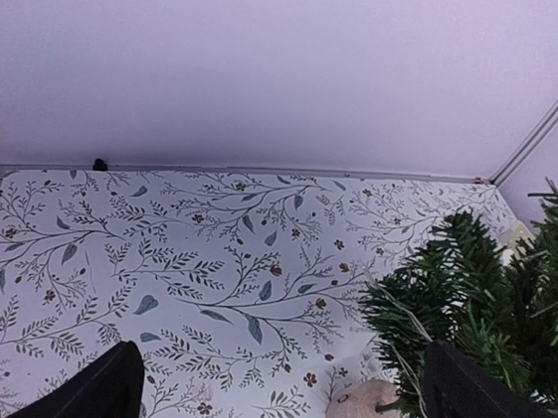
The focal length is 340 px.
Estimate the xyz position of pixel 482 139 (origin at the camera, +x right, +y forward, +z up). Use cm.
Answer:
(48.1, 69.0, 16.0)

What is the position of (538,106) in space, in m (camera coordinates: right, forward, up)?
(0.643, 0.642, 0.246)

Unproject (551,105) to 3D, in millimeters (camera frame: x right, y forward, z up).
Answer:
(708, 654, 260)

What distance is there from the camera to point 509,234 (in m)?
0.592

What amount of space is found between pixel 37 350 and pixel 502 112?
91.3cm

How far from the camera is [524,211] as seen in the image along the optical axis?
30.87 inches

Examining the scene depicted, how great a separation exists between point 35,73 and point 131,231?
0.791 ft

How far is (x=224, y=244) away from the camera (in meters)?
0.446

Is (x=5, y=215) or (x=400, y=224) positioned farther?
(x=400, y=224)

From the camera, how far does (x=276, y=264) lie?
0.453 meters

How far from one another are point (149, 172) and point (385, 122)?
40.2 cm

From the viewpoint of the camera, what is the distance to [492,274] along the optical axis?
174 mm

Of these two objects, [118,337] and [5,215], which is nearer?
[118,337]

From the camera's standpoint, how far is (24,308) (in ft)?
0.983

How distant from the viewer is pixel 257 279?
1.410ft

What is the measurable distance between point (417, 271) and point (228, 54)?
1.091ft

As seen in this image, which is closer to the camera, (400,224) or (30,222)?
(30,222)

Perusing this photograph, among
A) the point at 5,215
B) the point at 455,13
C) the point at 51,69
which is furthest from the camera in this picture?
the point at 455,13

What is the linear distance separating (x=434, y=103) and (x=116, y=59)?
522 mm

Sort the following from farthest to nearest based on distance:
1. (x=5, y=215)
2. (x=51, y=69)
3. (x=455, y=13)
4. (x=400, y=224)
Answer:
(x=400, y=224)
(x=455, y=13)
(x=5, y=215)
(x=51, y=69)

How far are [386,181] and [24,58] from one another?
25.23 inches

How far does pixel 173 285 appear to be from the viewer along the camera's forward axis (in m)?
0.387

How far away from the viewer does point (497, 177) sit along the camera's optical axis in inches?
33.41
